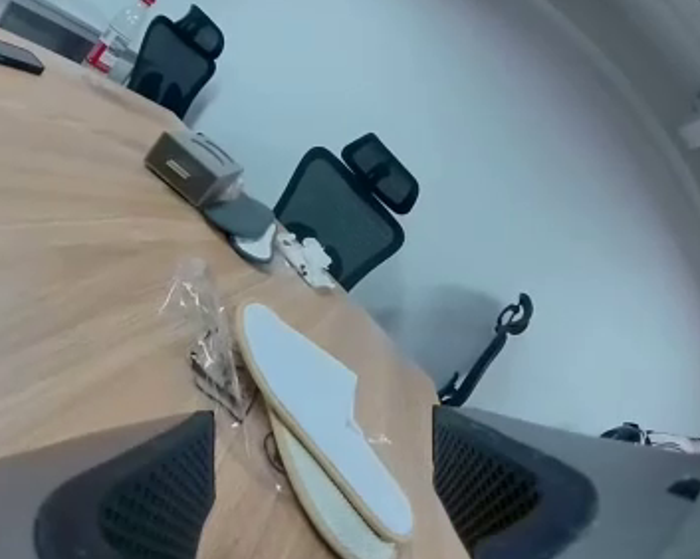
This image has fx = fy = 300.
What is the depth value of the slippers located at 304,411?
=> 24.9 cm or so.
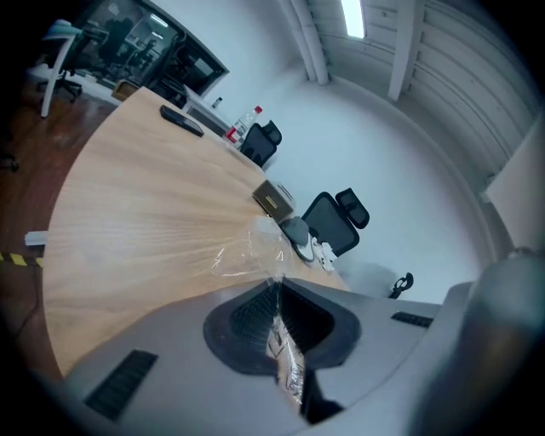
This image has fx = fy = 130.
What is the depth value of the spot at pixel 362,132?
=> 129.1 cm or so.
